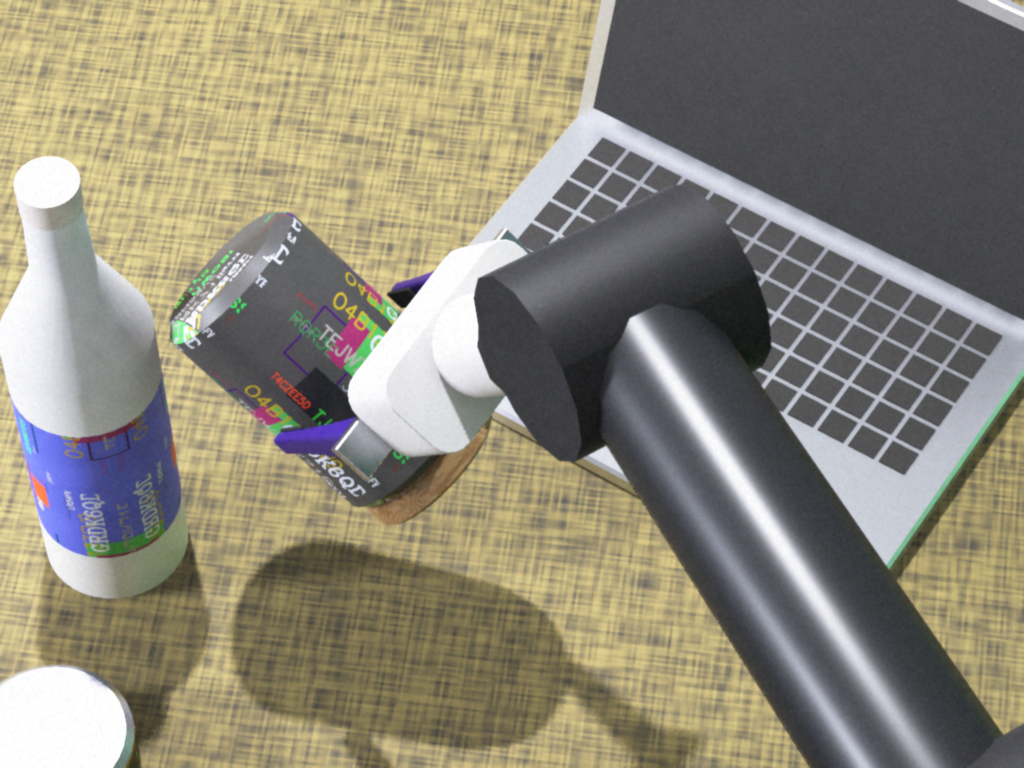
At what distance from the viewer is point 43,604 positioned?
5.480 ft

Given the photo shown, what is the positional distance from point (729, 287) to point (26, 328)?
415mm

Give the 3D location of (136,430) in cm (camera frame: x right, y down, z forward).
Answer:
(-18.6, 2.3, 156.4)

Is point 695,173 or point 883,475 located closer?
point 883,475

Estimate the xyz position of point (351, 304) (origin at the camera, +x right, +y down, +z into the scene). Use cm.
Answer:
(-7.7, -3.8, 151.1)

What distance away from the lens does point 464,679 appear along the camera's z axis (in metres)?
1.642

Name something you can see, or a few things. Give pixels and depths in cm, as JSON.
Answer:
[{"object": "bottle", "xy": [89, 400], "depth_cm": 152.7}]

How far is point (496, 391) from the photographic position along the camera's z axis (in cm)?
136.3

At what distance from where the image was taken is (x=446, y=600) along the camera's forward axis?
5.479 feet

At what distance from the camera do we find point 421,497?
1532 millimetres

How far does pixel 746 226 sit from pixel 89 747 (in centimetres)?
49.1

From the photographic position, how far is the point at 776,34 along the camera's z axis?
1.744 metres

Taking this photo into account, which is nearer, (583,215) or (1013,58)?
(1013,58)

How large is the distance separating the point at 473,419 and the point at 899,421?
15.66 inches

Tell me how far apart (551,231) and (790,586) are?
0.685m

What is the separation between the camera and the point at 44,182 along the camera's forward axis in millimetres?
1449

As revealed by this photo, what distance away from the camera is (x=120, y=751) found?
5.179 feet

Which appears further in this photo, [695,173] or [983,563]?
[695,173]
